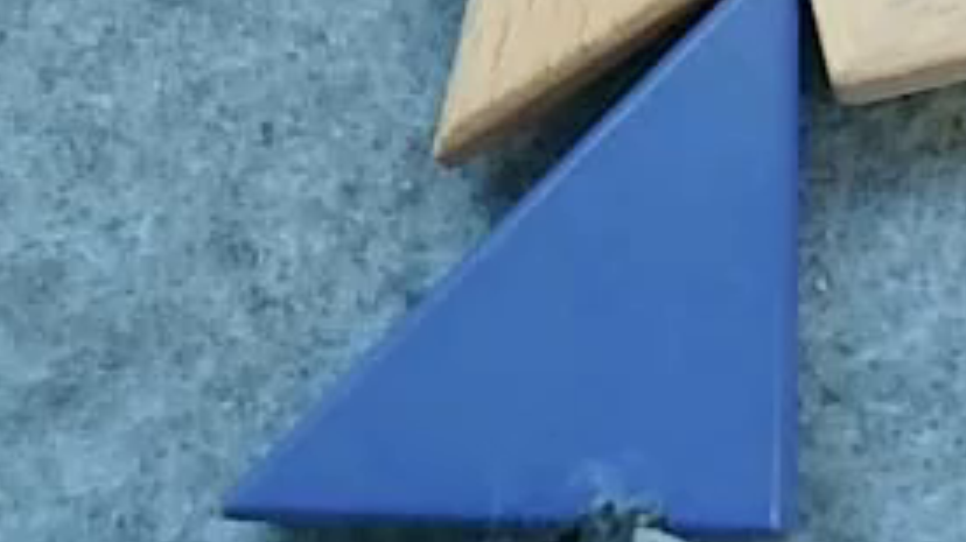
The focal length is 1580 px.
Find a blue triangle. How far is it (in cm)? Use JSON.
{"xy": [596, 361], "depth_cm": 12.2}
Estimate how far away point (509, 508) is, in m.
0.122
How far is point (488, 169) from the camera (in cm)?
13.4
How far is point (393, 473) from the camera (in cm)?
12.3
